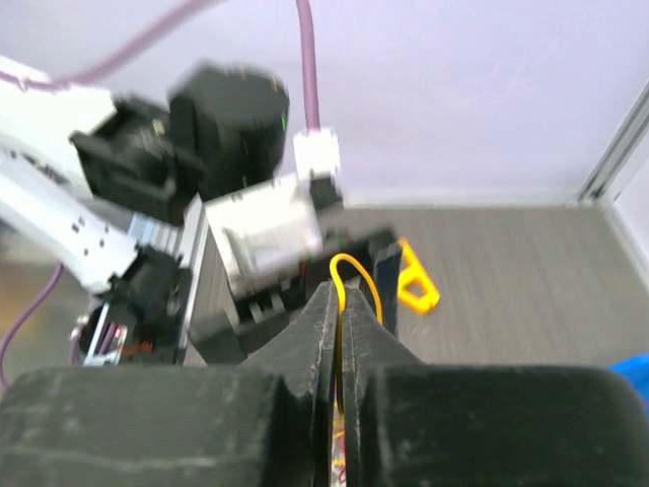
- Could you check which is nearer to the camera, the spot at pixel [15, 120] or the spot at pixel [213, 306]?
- The spot at pixel [15, 120]
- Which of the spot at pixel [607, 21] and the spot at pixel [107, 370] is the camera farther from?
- The spot at pixel [607, 21]
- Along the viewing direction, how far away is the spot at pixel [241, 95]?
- 26.2 cm
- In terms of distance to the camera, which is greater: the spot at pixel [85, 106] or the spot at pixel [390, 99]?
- The spot at pixel [390, 99]
